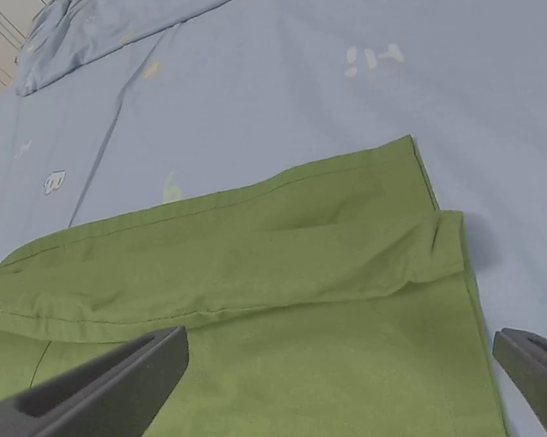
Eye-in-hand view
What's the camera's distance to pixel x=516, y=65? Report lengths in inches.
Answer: 6.9
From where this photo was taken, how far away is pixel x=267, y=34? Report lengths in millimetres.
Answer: 327
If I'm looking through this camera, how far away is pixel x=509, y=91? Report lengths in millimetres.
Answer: 172
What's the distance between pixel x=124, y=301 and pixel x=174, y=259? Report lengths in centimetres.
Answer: 4.7
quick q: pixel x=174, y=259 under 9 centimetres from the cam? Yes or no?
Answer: no
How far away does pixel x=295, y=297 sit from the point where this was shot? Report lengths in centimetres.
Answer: 18.0
